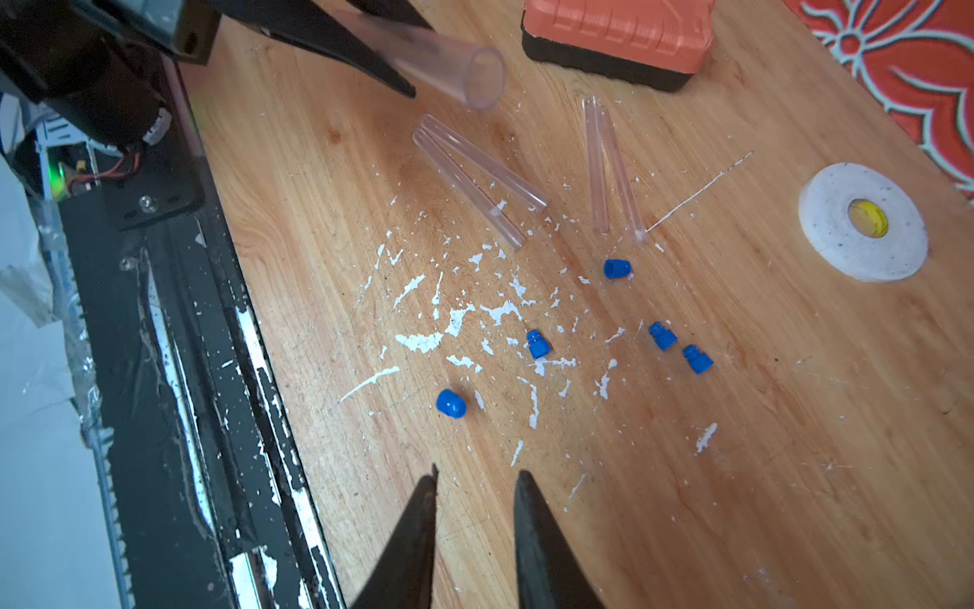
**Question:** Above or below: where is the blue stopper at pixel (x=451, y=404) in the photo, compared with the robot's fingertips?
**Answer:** above

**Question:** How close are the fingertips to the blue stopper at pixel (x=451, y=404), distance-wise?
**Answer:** 17.3cm

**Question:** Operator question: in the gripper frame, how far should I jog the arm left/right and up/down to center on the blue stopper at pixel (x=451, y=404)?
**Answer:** left by 2.1cm and down by 10.0cm

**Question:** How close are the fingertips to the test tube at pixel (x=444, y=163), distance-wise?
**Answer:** 29.7cm

